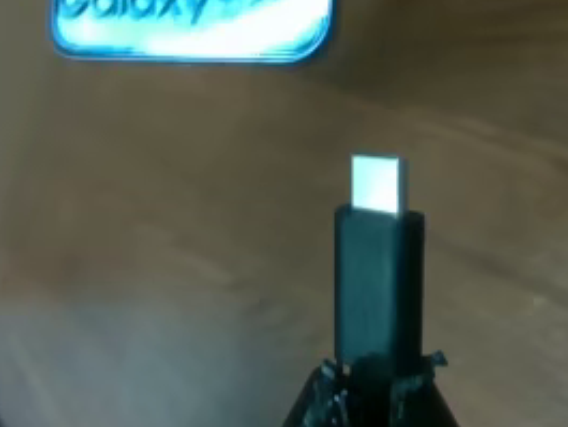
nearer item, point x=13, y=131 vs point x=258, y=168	Point x=258, y=168.
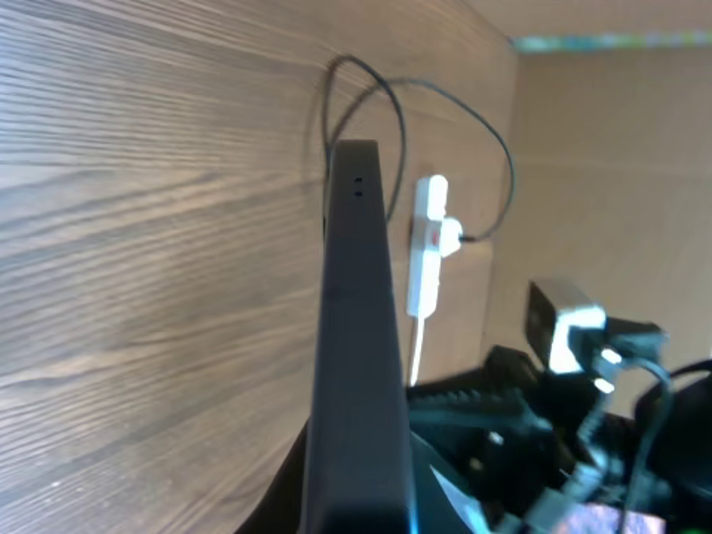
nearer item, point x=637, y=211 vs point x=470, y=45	Point x=470, y=45.
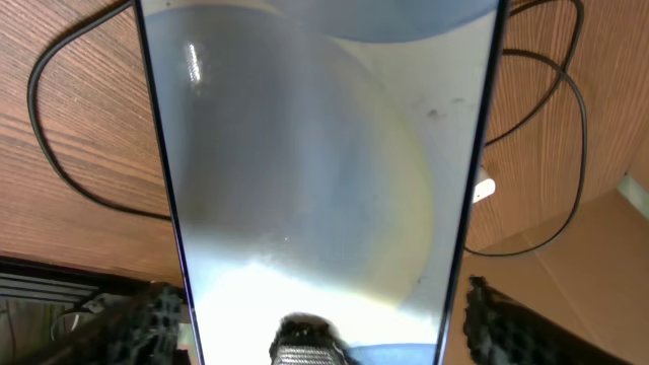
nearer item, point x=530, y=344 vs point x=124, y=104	Point x=530, y=344.
